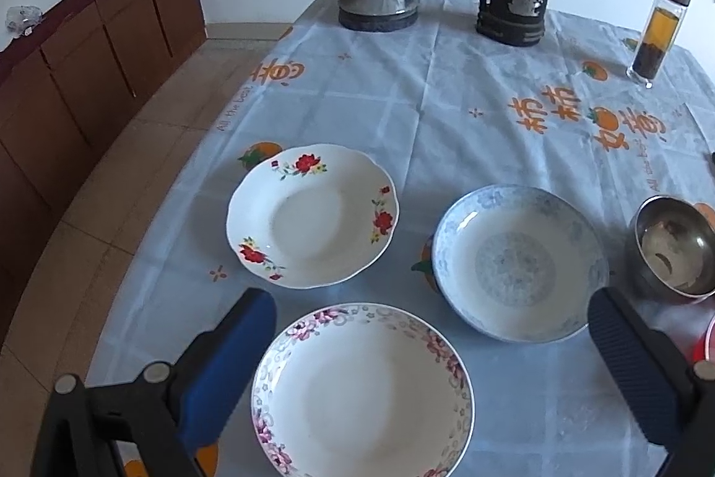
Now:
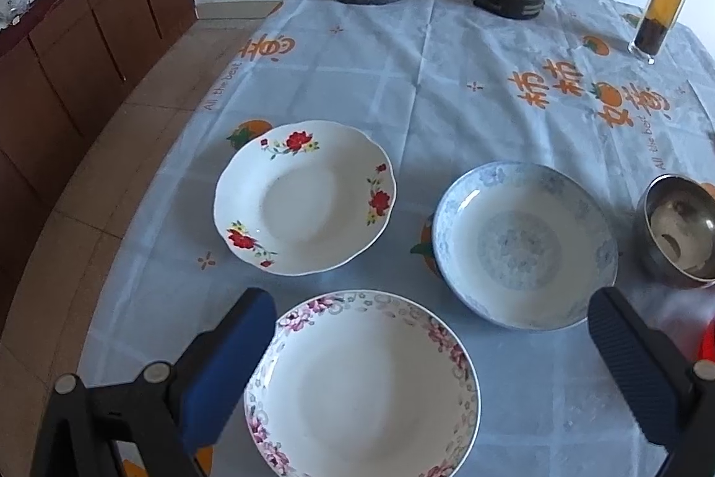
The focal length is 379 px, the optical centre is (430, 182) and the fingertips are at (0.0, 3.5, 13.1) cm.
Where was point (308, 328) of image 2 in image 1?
[314, 337]
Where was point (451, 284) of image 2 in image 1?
[449, 299]
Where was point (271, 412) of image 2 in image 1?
[277, 415]
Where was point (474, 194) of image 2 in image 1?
[472, 216]
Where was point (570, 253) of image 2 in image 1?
[563, 271]
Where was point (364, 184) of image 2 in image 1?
[369, 205]
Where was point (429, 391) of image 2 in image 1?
[427, 398]
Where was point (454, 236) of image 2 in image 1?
[452, 255]
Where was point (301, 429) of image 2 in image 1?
[305, 431]
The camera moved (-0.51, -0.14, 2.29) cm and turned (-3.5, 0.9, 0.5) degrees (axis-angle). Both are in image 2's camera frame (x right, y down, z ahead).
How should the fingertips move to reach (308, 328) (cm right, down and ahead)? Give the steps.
Match in image 1: (314, 337)
Lens distortion: too large to triangulate
Depth by eye ~ 27.8 cm
Right of the camera ~ -9.8 cm
Down from the camera ~ 11.7 cm
Offset = (right, down, depth) - fingertips = (-9.8, 11.7, 27.8) - (0.0, 3.5, 13.1) = (-9.8, 8.2, 14.7) cm
Would the fingertips close on that exact spot? no
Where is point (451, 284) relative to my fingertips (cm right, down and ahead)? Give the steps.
Match in image 1: (449, 299)
Lens distortion: too large to triangulate
Depth by eye ~ 29.5 cm
Right of the camera ~ 1.7 cm
Down from the camera ~ 8.1 cm
Offset = (right, down, depth) - fingertips = (1.7, 8.1, 29.5) - (0.0, 3.5, 13.1) = (1.7, 4.6, 16.4) cm
Would the fingertips close on that exact spot? no
